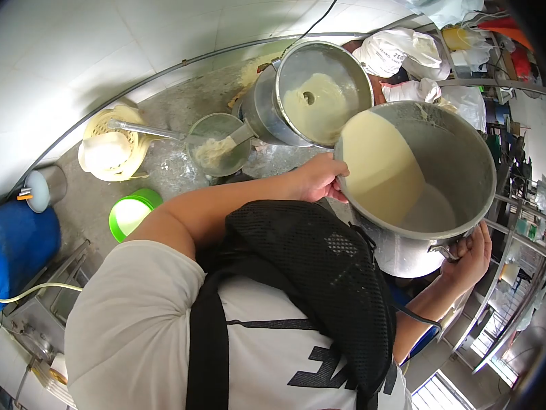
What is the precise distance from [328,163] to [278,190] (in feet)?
0.355

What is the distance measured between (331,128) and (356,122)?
0.411 ft

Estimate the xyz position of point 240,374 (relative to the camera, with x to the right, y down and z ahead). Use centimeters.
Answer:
(-1.9, 11.4, 10.7)

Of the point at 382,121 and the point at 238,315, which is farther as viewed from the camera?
the point at 382,121

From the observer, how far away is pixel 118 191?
3.612 ft

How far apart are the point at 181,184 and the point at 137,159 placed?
18.93 inches

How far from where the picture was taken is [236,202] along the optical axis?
323 millimetres

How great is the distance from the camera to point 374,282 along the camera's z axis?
0.543 ft

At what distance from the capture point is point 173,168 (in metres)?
1.191

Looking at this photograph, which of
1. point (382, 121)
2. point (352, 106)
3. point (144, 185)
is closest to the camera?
point (382, 121)

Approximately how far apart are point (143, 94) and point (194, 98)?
328 mm

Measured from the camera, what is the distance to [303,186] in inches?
14.76

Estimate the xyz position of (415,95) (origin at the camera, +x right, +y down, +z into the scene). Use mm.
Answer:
(1061, -792, 1116)

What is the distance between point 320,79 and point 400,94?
1.135 metres

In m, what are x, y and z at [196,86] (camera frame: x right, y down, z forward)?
(-0.459, -0.742, 1.089)

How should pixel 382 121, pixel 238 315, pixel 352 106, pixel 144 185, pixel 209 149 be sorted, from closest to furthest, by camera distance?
pixel 238 315 < pixel 382 121 < pixel 352 106 < pixel 209 149 < pixel 144 185

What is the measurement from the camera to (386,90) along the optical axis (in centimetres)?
128.0

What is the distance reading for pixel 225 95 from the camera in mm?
1156

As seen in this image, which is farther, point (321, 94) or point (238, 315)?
point (321, 94)

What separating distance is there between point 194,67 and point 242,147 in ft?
2.007

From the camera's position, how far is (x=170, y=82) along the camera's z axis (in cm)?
101.1

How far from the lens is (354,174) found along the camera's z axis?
0.483 meters

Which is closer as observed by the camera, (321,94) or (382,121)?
(382,121)
